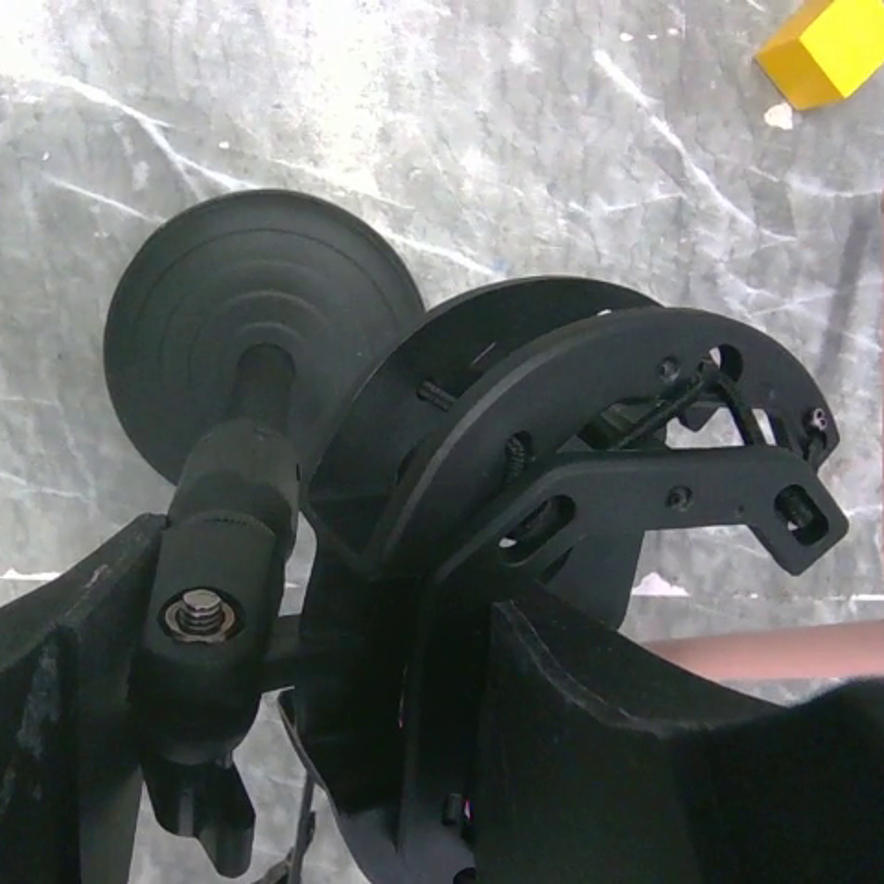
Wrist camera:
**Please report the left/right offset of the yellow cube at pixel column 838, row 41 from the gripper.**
right: 15.8 cm

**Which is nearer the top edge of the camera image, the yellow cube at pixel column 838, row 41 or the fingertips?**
the yellow cube at pixel column 838, row 41

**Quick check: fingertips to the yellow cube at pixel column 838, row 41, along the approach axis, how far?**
16.8 cm

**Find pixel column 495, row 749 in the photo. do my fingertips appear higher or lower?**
higher

